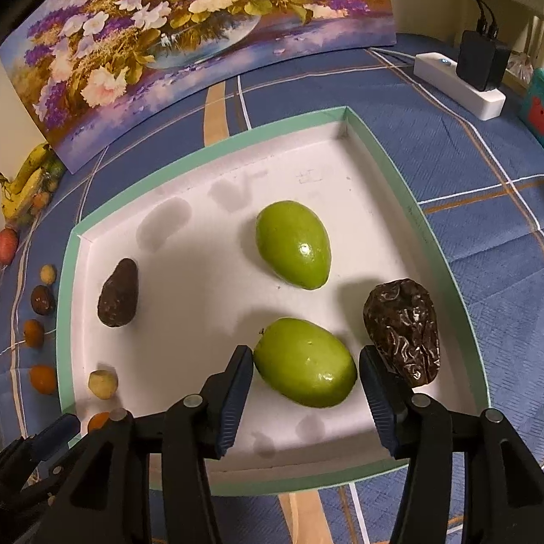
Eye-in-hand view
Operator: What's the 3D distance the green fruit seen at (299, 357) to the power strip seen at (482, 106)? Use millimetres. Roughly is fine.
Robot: 292
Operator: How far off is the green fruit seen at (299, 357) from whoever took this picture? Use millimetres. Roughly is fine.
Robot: 107
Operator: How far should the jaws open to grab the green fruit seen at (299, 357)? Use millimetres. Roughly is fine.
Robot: 47
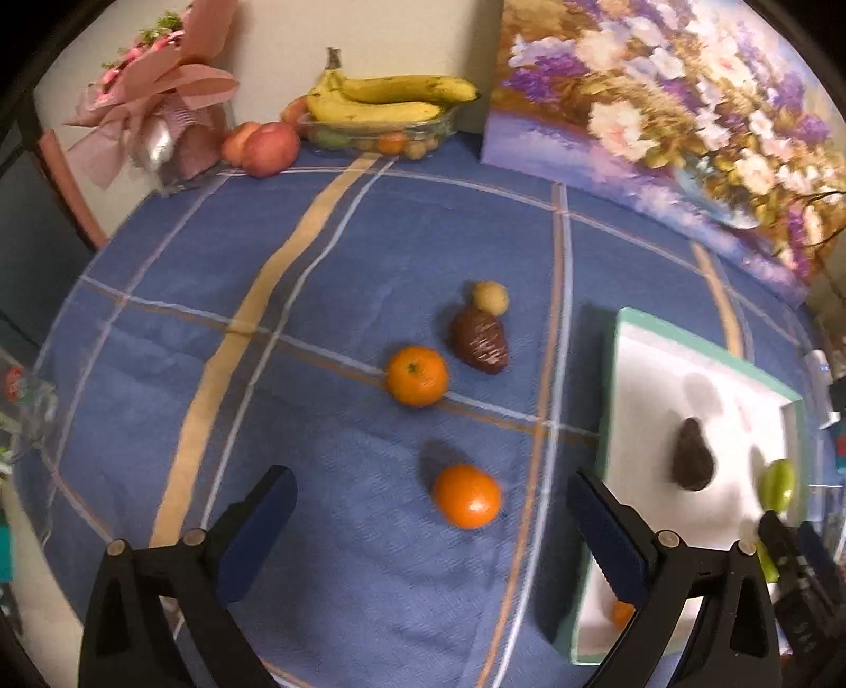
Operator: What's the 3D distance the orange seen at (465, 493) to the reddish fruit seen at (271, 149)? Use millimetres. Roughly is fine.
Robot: 400
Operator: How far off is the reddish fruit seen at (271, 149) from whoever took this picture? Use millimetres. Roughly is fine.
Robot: 282
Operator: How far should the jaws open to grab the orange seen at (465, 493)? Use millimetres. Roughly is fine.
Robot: 29
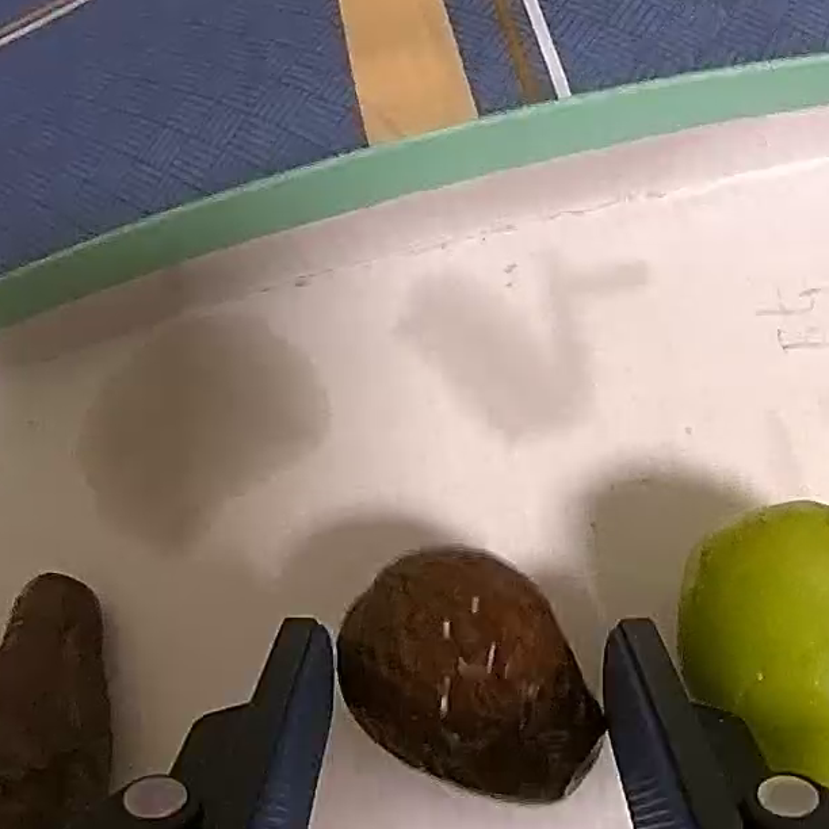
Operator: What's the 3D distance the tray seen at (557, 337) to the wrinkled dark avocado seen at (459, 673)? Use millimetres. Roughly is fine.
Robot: 73
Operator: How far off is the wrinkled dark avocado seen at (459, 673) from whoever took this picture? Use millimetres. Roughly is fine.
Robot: 110
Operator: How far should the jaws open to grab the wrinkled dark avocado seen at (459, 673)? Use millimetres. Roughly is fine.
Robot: 41
